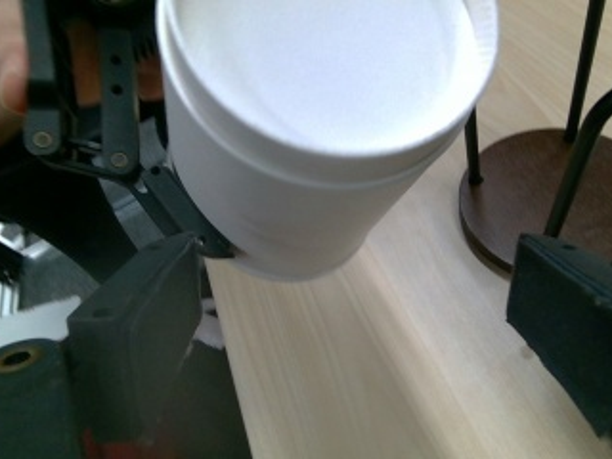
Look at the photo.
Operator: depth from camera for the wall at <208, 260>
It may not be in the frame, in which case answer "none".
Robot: none
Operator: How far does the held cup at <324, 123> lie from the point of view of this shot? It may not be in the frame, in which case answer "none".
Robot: roughly 74mm
